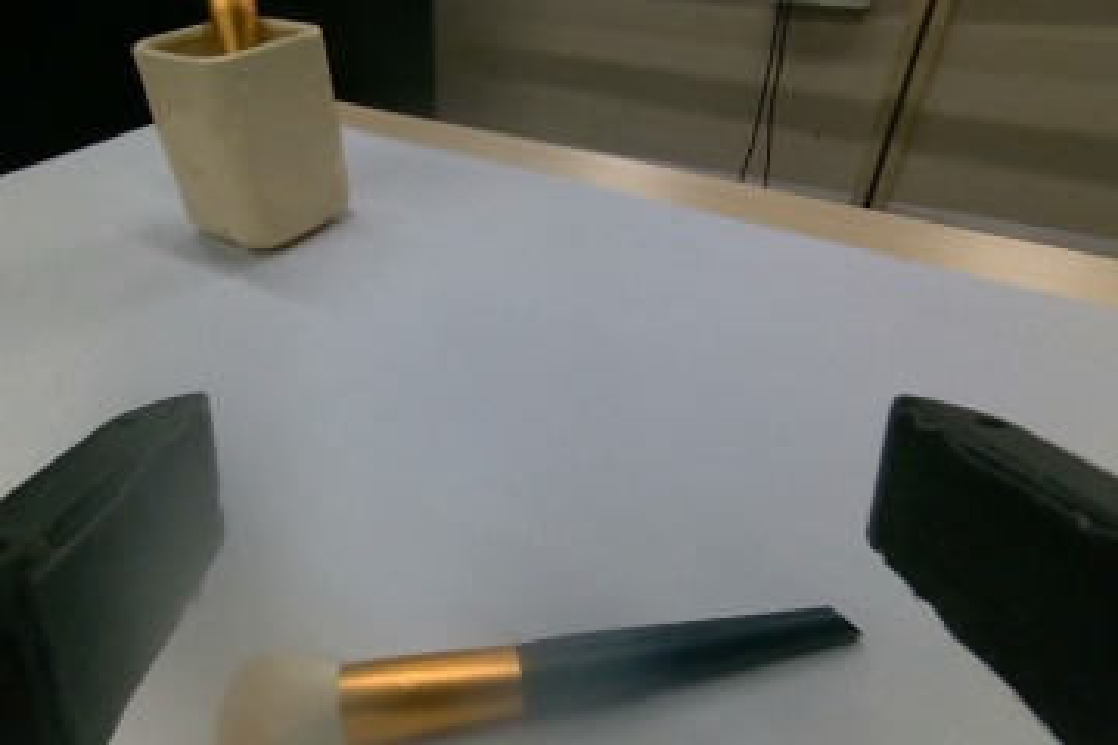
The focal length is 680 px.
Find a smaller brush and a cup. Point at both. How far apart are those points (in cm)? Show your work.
Smaller brush: pixel (299, 703), depth ≈ 16.1 cm
Cup: pixel (243, 107), depth ≈ 34.0 cm
Gap across the image ≈ 22.7 cm
Depth gap = 34.0 − 16.1 = 17.9 cm
Distance = √(gap across the image² + depth gap²) = √(22.7² + 17.9²) = 28.9 cm
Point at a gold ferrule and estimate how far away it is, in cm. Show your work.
Position in the image: (408, 696)
Opposite edges: (339, 706), (521, 684)
Apparent size = √((521 − 339)² + (706 − 684)²) = 183 px
Actual size ≈ 4.6 cm
Depth = focal length × actual size / apparent size = 680 × 4.6 / 183 = 17.1 cm
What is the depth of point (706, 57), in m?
1.359
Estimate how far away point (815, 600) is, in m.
0.200
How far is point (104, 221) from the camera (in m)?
0.440
